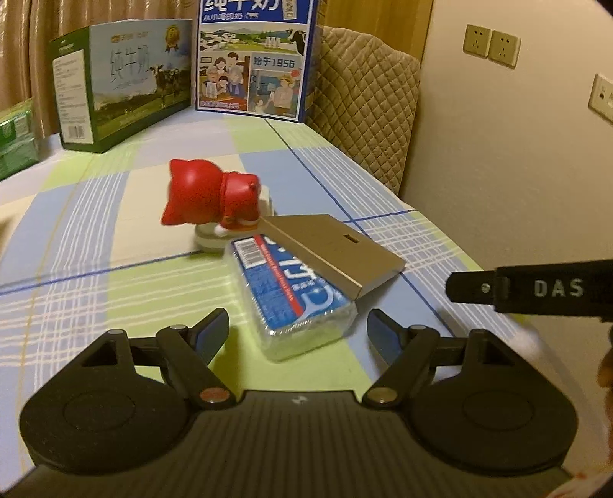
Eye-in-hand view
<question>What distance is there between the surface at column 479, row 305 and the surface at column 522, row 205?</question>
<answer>21.8 inches.</answer>
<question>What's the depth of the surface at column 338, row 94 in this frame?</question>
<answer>23.4 inches.</answer>
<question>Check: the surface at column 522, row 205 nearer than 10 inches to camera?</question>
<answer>No.</answer>
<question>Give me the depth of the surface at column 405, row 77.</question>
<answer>24.9 inches.</answer>
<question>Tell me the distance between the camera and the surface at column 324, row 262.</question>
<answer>6.8 inches.</answer>
